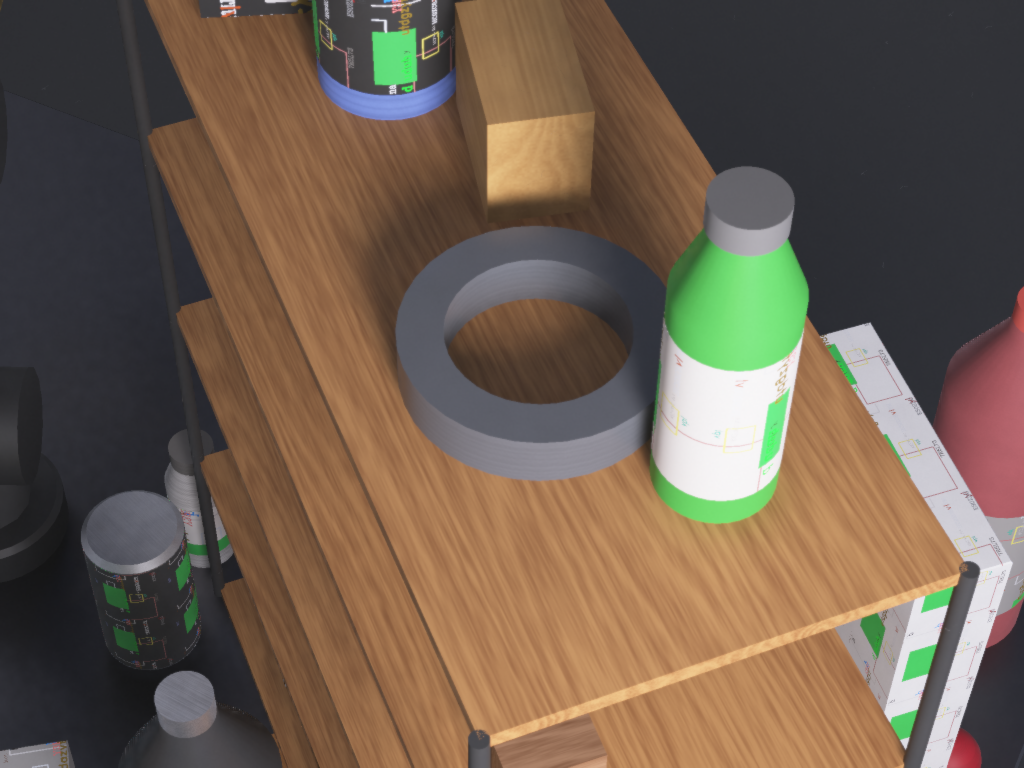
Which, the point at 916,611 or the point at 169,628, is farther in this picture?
the point at 169,628

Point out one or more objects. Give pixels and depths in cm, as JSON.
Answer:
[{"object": "bottle", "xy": [729, 352], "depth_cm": 77.7}]

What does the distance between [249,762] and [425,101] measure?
378 millimetres

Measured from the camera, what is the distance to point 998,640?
1.516m

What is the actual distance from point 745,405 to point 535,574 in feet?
0.350

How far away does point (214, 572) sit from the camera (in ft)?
4.954

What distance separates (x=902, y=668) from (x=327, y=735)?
13.11 inches

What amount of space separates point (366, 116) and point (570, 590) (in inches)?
10.56

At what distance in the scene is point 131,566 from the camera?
140.4 cm

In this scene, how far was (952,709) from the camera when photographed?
4.333ft

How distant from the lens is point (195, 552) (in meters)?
1.537

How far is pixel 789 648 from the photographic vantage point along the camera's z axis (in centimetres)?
99.0

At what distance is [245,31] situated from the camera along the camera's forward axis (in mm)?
1030

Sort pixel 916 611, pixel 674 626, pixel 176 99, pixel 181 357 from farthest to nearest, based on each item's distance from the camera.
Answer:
pixel 176 99
pixel 181 357
pixel 916 611
pixel 674 626

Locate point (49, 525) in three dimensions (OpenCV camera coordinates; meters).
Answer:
(-0.319, 0.098, 1.533)

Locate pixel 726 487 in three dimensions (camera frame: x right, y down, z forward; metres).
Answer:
(0.081, 0.039, 0.837)

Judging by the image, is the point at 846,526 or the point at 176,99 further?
the point at 176,99

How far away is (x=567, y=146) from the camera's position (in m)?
0.928
